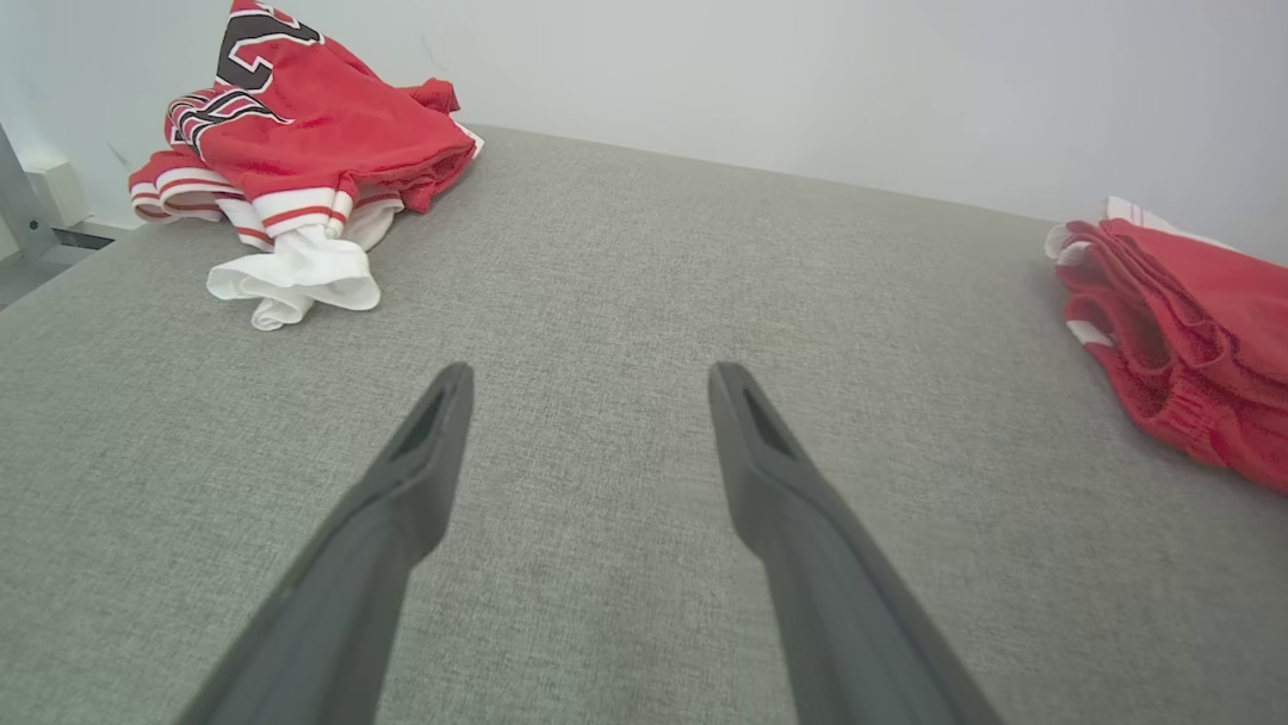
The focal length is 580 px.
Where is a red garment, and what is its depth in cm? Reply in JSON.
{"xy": [299, 126], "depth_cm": 30.2}
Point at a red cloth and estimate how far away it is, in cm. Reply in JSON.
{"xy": [1217, 349], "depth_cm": 20.9}
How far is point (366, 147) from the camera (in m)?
0.30
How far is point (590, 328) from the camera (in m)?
0.26
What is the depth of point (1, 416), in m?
0.21
